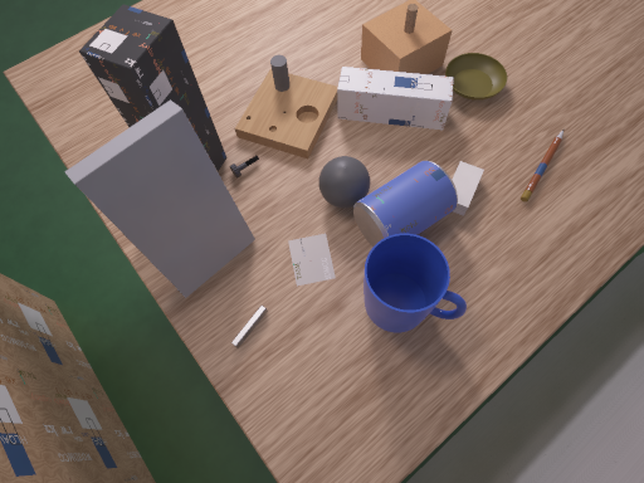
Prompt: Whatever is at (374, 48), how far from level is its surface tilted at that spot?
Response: Around 90 deg

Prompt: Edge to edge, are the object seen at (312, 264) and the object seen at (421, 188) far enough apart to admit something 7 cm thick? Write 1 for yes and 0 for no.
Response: 0

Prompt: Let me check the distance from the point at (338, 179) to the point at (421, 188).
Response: Around 10 cm

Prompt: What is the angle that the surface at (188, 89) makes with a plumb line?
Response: Around 0 deg

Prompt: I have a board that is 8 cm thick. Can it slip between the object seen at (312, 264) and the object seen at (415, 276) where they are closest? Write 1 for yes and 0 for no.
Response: 0

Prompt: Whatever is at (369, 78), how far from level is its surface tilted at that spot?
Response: Around 0 deg

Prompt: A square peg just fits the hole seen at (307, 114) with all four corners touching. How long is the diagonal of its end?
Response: Around 3 cm

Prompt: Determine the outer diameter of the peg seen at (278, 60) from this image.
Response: Around 2 cm

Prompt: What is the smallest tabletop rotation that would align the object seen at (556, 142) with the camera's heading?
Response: Around 39 deg

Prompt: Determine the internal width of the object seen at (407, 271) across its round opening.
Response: Around 8 cm

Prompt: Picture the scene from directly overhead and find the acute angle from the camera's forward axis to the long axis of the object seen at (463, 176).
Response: Around 32 deg

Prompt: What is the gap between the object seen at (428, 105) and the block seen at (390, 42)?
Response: Around 2 cm

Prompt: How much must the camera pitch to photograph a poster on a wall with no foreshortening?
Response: Around 65 deg

